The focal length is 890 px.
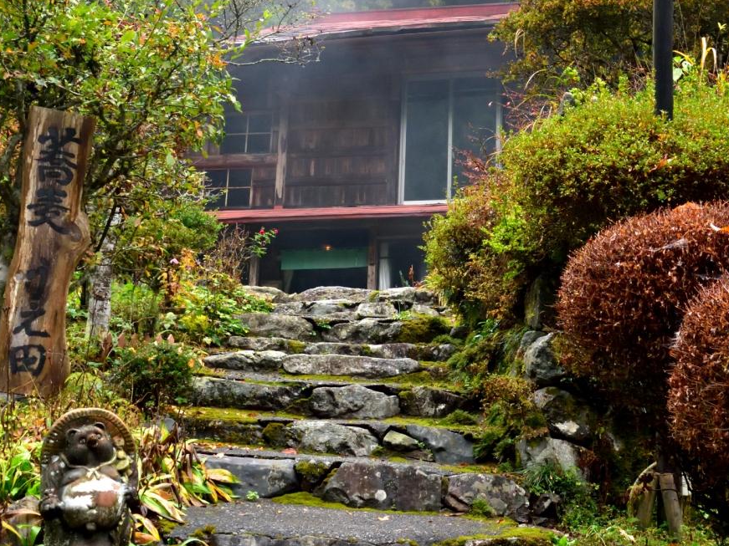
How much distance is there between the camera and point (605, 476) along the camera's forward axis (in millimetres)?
4963

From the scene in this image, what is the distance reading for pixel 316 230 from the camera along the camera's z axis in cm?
1391

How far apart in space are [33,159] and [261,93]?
943 cm

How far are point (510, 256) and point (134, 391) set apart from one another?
8.98 feet

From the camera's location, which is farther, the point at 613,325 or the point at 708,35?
the point at 708,35

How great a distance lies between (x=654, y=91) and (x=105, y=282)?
4.21 metres

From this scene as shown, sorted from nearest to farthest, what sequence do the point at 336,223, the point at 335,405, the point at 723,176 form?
the point at 723,176, the point at 335,405, the point at 336,223

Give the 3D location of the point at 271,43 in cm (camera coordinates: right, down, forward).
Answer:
(-115, -287, 1110)

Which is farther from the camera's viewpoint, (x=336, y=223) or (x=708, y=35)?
(x=336, y=223)

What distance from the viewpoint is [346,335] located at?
26.1 feet

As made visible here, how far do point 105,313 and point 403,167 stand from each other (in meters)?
7.49

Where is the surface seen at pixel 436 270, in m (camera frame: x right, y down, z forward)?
(0.64, -0.02, 7.85)

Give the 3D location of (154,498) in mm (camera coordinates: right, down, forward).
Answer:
(-999, 1077, 4328)

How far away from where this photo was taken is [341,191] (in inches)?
549

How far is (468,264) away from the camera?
23.7 ft

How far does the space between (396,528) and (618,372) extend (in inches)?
53.9

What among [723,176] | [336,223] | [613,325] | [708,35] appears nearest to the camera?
[613,325]

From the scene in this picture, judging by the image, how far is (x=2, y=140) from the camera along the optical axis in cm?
581

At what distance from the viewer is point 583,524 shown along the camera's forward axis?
4625mm

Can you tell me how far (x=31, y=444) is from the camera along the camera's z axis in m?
4.38

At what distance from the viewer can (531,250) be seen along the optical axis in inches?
235

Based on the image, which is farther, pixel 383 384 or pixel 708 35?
pixel 708 35

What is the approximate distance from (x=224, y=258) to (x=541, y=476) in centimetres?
534
